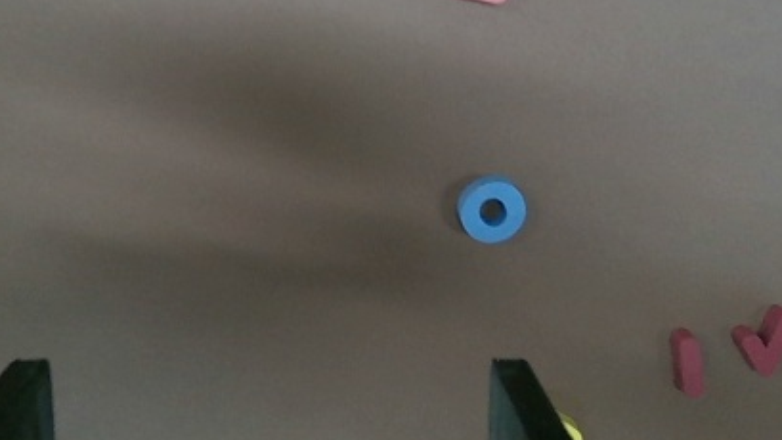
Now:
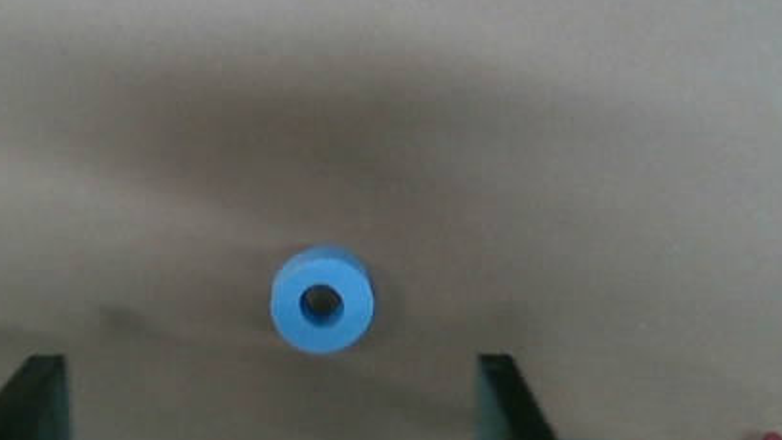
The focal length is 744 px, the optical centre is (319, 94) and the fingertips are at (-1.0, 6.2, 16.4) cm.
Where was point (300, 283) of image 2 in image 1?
[480, 198]
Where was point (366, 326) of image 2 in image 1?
[519, 226]
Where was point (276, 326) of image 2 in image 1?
[463, 225]
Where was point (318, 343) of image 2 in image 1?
[489, 236]
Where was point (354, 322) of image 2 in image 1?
[512, 223]
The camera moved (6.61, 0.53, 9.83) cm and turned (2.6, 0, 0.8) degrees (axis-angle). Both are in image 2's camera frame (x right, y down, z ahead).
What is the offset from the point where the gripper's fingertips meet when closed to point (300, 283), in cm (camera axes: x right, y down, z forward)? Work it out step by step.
Same point in image 1: (480, 198)
Lens distortion: small
With the camera's turn undone = (480, 198) rotated by (-2.6, 0, -0.8) degrees = (483, 230)
Parallax in x = 483 - 300 = 183 px
Pixels from centre = 483 - 319 = 164 px
Depth = (focal length · move right - pixels from centre · move ahead) / parallax = (744 · 6.61 - 164 · 9.83) / 183 = (4917.84 - 1612.12) / 183 = 3305.72 / 183 = 18.1 cm
Right of the camera = (x - centre x) · depth / focal length = (300 - 319) · 18.1 / 744 = -0.5 cm
Down from the camera = (y - centre y) · depth / focal length = (283 - 94) · 18.1 / 744 = 4.6 cm
Offset = (right, down, depth) - fingertips = (-0.5, 4.6, 18.1) - (-1.0, 6.2, 16.4) = (0.5, -1.6, 1.7) cm
Would the fingertips close on that exact spot? no
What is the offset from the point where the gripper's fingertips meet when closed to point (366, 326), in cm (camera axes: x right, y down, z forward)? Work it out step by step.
Same point in image 1: (519, 226)
Lens distortion: small
With the camera's turn undone = (519, 226) rotated by (-2.6, 0, -0.8) degrees = (523, 258)
Parallax in x = 523 - 366 = 157 px
Pixels from centre = 523 - 319 = 204 px
Depth = (focal length · move right - pixels from centre · move ahead) / parallax = (744 · 6.61 - 204 · 9.83) / 157 = (4917.84 - 2005.32) / 157 = 2912.52 / 157 = 18.6 cm
Right of the camera = (x - centre x) · depth / focal length = (366 - 319) · 18.6 / 744 = 1.2 cm
Down from the camera = (y - centre y) · depth / focal length = (326 - 94) · 18.6 / 744 = 5.8 cm
Offset = (right, down, depth) - fingertips = (1.2, 5.8, 18.6) - (-1.0, 6.2, 16.4) = (2.2, -0.4, 2.2) cm
Would the fingertips close on that exact spot? no
